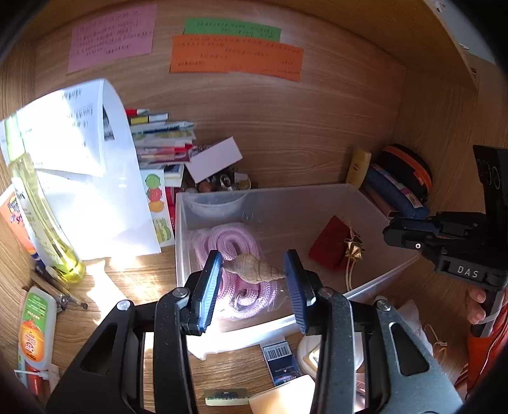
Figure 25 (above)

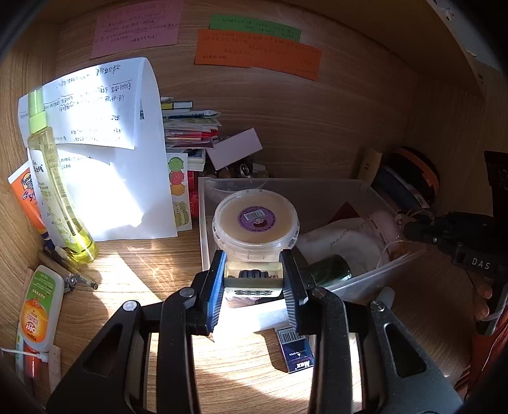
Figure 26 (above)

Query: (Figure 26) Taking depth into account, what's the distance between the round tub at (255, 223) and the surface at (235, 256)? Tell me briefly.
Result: Best guess: 0.030 metres.
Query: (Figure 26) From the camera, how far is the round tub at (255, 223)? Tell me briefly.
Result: About 0.150 metres.
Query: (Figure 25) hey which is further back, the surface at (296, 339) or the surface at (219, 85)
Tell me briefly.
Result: The surface at (219, 85).
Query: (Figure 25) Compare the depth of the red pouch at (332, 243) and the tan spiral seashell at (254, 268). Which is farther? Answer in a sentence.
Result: The red pouch is more distant.
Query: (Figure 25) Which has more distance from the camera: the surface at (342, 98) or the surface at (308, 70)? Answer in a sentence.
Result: That would be the surface at (342, 98).
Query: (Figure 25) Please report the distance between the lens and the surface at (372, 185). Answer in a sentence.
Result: The camera is 0.383 metres from the surface at (372, 185).
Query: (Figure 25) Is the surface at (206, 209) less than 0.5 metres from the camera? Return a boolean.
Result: True
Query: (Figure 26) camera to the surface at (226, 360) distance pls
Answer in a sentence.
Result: Its depth is about 0.135 metres.
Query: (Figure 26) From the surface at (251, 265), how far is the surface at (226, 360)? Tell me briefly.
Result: About 0.104 metres, straight-line.
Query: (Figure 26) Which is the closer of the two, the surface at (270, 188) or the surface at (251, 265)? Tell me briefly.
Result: Looks like the surface at (251, 265).
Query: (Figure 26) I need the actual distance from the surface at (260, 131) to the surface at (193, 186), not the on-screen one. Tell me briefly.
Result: Roughly 0.166 metres in a straight line.
